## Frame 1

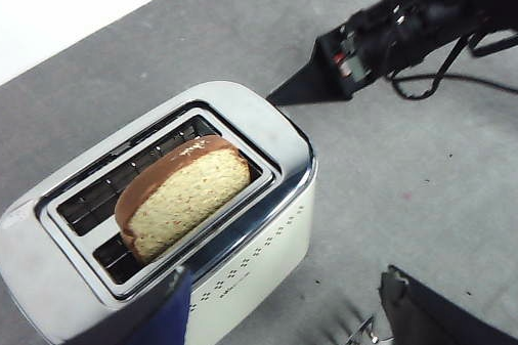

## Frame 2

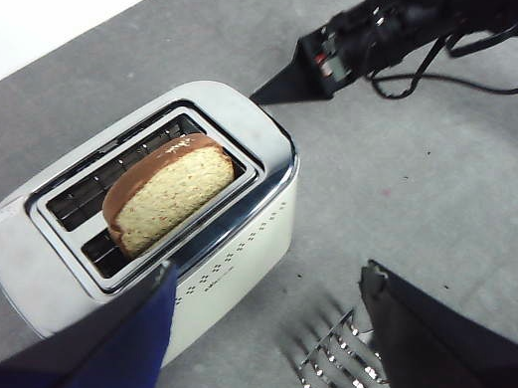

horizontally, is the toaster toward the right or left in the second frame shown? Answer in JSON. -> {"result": "left"}
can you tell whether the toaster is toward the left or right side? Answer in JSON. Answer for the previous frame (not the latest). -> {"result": "left"}
